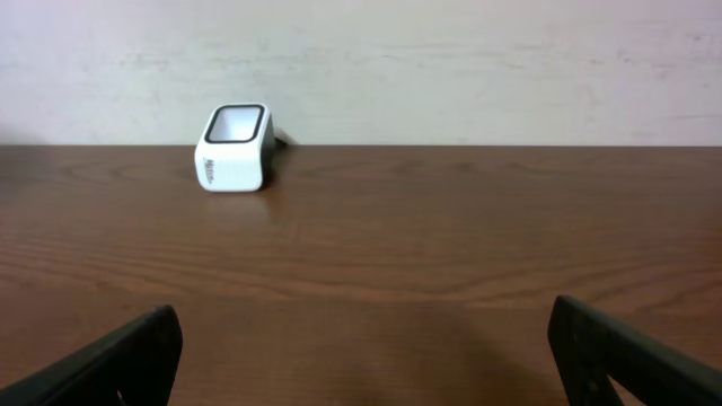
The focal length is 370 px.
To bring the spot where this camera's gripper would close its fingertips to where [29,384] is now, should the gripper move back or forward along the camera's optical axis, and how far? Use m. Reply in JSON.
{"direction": "back", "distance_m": 0.037}

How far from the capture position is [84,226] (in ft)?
1.439

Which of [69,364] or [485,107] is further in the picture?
[485,107]

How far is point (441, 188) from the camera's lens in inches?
18.74

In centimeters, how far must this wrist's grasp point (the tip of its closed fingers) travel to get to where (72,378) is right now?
5.9

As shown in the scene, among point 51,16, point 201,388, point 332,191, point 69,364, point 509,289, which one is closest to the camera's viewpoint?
point 69,364

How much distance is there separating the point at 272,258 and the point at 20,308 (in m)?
0.225

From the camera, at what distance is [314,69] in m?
0.554

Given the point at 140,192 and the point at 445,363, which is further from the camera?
the point at 140,192

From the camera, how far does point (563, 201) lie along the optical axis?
44.0 cm

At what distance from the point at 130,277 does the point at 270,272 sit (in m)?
0.139

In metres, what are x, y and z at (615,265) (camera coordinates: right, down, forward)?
(0.243, 0.060, 0.342)

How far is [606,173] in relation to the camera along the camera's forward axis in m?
0.494

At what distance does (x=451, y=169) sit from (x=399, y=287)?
9.70 inches

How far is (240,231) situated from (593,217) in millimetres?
399

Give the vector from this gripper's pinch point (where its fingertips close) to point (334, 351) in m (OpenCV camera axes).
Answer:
(-0.017, 0.079, 0.182)

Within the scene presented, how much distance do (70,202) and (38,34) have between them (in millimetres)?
296

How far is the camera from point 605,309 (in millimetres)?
298

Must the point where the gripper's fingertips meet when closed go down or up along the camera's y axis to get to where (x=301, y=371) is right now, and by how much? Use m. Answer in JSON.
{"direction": "down", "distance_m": 0.088}

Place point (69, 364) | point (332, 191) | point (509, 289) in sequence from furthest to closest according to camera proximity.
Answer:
point (332, 191), point (509, 289), point (69, 364)

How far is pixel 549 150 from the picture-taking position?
1.850 feet

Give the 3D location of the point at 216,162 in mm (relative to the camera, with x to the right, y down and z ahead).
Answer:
(-181, -49, 466)

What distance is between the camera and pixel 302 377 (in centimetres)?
26.0

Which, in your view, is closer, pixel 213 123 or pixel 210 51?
pixel 213 123

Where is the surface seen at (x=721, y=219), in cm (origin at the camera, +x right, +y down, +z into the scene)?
(39.8, 1.9, 39.7)

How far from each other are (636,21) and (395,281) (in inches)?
19.07

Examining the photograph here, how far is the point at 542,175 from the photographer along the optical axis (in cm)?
49.8
